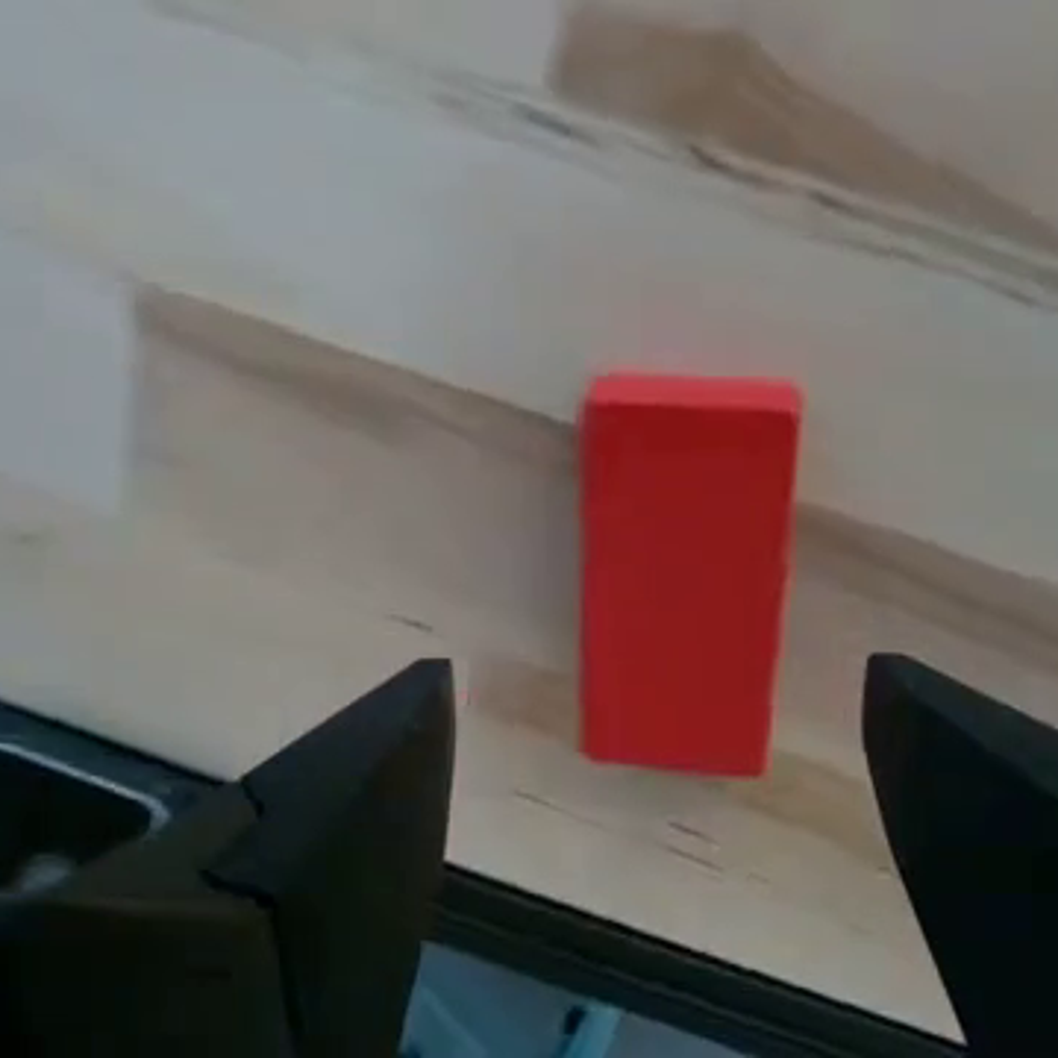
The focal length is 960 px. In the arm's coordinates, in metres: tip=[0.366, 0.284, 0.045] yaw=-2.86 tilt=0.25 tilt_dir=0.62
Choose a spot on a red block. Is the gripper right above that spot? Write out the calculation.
Red block: pixel (686, 574)
Spot straight below the gripper: (703, 573)
Error right in the picture ≈ -0.002 m
Error up in the picture ≈ -0.001 m
Picture right, in the arm's axes = (cos(yaw), sin(yaw)) = (cos(-2.86), sin(-2.86)) = (-0.961, -0.278)
Picture up, in the arm's axes = (-sin(yaw), cos(yaw)) = (0.278, -0.961)
Move = error right * picture right + error up * picture up = -0.002 * (-0.961, -0.278) + (-0.001) * (0.278, -0.961) = (0.002, 0.002) m
New position = tip + move = (0.366, 0.284) + (0.002, 0.002) = (0.368, 0.286) m
Distance to move = sqrt(0.002^2 + 0.002^2) = 0.003 m
Lined up (within 0.02 m)? 0.003 < 0.02, so yes
